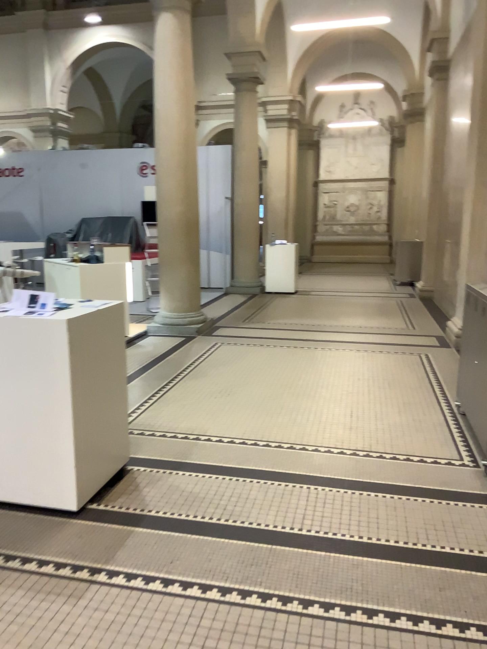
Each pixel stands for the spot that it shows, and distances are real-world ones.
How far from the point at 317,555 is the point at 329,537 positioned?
6.0 inches

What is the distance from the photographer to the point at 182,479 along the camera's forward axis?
9.95 ft

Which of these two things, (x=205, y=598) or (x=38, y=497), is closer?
(x=205, y=598)

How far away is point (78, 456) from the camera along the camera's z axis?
265cm

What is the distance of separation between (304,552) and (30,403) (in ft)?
4.86

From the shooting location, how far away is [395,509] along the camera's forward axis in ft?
8.93

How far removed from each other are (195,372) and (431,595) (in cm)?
318

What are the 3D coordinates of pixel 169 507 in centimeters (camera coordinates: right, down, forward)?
(-37, 96, 273)

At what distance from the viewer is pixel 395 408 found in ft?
13.6

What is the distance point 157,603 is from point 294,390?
267cm

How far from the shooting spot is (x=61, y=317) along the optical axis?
2562 mm

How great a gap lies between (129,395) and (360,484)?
2104mm

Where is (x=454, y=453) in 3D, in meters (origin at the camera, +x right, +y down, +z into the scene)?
(1.31, 0.85, 3.35)

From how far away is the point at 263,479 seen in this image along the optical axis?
3049 mm

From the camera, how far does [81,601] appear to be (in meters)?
2.06

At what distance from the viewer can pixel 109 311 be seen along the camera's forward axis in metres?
2.82

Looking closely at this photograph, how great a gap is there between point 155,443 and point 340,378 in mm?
2019

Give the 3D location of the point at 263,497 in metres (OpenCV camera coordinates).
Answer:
(0.11, 0.95, 2.85)

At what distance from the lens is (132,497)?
111 inches
